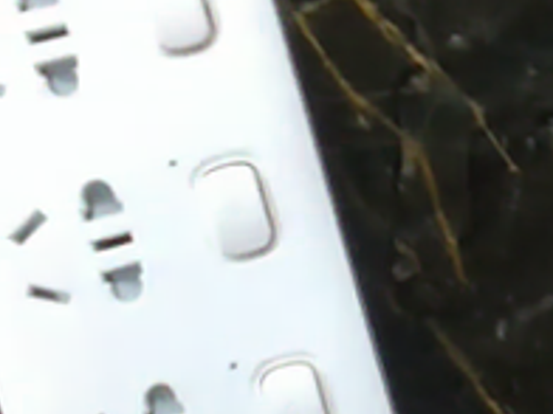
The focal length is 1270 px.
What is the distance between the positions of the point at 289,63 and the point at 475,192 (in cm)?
5.5

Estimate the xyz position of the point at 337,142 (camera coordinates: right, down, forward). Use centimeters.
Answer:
(1.3, -1.5, 28.7)

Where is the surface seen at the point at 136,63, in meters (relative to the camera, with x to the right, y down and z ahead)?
(-0.027, -0.028, 0.260)

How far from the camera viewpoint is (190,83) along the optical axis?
260 mm

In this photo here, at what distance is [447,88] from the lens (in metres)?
0.285

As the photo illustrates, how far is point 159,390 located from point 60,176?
0.154 feet

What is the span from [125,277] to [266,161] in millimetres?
36

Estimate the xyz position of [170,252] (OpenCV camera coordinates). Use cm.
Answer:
(-2.1, 0.9, 26.1)

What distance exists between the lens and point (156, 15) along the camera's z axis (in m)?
0.259

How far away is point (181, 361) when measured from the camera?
262 mm

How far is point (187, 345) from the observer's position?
0.858 ft

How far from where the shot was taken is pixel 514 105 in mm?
284

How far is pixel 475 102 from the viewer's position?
0.933 ft

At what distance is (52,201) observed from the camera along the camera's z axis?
0.262 m

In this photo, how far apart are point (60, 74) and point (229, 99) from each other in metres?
0.033

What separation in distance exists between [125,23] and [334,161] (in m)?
0.056

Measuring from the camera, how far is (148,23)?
26.0cm
